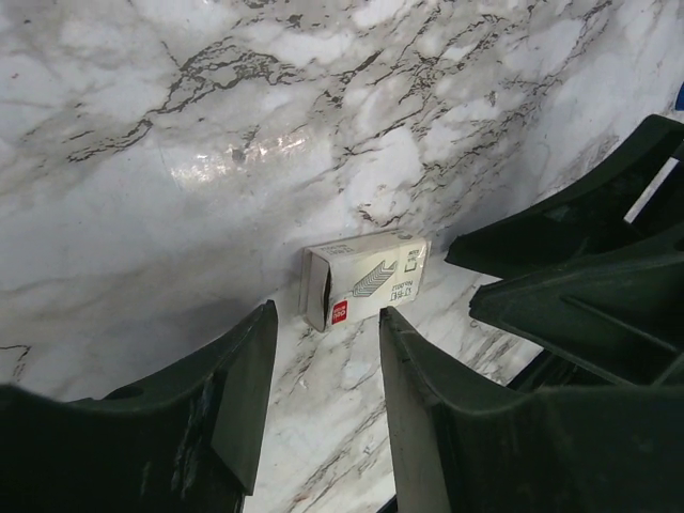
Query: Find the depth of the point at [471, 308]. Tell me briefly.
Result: I'd say 176 millimeters.
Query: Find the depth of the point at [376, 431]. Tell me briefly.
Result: I'd say 255 millimeters.
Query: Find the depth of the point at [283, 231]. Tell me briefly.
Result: I'd say 149 millimeters.
